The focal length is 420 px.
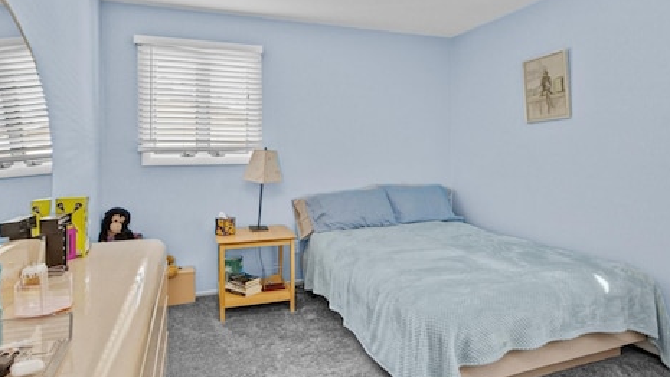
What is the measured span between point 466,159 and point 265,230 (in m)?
2.12

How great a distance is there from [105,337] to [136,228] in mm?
2629

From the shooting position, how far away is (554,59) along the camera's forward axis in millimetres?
3159

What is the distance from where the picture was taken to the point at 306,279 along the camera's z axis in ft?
12.0

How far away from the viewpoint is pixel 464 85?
423cm

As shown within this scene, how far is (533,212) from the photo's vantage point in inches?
134

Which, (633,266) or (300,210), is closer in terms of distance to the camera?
(633,266)

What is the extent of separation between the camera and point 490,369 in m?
2.04

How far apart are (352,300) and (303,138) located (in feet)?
5.81

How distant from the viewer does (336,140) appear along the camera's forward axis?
4037 mm

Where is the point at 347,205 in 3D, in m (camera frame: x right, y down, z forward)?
(0.12, 0.15, 3.77)

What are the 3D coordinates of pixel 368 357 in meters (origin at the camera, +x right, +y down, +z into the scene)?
(0.21, 1.04, 2.62)

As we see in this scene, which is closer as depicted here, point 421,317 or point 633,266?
point 421,317

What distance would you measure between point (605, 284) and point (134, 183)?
3.42m

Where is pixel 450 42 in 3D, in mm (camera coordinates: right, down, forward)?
(1234, -1555, 4413)

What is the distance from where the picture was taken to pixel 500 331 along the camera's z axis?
6.43 ft

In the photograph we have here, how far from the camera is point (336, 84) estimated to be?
401cm

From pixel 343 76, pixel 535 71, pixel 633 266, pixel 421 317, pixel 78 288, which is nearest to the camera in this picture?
pixel 78 288

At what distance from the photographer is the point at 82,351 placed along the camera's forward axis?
1033mm

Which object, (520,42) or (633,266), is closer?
(633,266)

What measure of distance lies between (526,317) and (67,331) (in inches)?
74.3

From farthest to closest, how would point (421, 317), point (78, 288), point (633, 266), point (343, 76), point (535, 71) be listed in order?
point (343, 76) → point (535, 71) → point (633, 266) → point (421, 317) → point (78, 288)

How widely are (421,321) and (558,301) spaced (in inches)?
31.2
